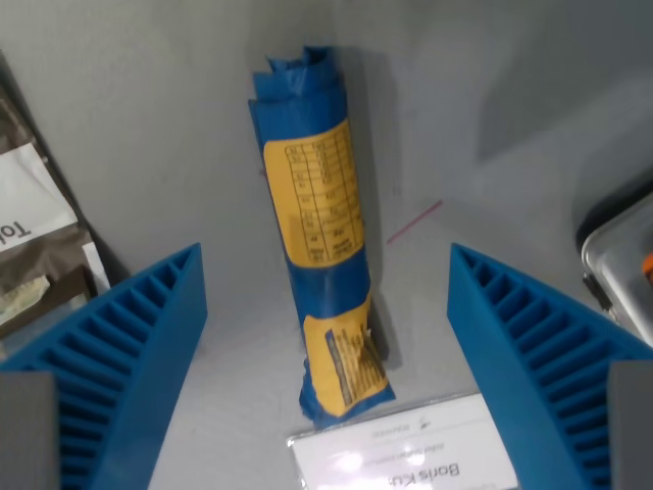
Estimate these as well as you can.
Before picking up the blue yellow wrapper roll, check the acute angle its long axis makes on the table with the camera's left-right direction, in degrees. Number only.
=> 80
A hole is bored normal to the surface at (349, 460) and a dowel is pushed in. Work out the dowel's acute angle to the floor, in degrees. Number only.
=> 89
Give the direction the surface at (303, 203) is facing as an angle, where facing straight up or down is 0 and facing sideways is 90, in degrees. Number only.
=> 22
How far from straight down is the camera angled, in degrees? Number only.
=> 22
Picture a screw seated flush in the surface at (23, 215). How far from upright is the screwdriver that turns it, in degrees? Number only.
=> 3
